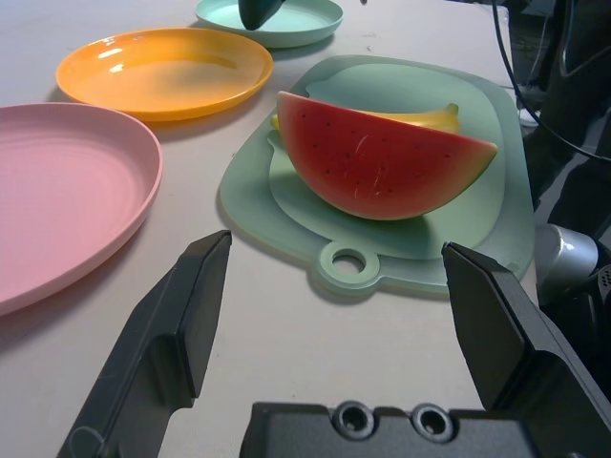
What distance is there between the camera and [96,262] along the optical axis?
198 millimetres

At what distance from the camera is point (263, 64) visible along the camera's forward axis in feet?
1.360

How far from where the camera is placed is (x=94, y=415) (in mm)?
65

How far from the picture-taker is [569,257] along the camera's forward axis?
37.4cm

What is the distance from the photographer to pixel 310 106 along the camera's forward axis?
0.235 metres

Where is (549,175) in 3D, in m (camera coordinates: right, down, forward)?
(0.754, -0.175, 1.144)

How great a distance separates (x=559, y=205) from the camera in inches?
43.43

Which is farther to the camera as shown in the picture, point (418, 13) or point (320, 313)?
point (418, 13)

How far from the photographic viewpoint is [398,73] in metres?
0.428

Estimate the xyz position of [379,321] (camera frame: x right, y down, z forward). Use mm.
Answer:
(41, 48, 203)

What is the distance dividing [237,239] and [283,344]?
3.14 inches

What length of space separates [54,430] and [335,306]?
14.0 cm

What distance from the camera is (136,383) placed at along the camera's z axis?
0.237 feet

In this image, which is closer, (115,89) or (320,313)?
(320,313)

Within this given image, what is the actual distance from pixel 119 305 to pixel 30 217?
0.099m

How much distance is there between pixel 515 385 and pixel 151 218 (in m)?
0.230

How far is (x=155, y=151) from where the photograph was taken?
0.262m

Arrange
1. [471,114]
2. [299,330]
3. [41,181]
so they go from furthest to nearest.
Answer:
1. [471,114]
2. [41,181]
3. [299,330]

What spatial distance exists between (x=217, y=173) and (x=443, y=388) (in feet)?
0.698

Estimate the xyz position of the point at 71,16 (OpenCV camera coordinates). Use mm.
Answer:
(-331, -307, 533)

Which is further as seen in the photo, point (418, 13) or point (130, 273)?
point (418, 13)

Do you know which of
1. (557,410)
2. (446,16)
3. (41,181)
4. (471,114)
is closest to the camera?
(557,410)

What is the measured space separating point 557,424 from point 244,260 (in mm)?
181
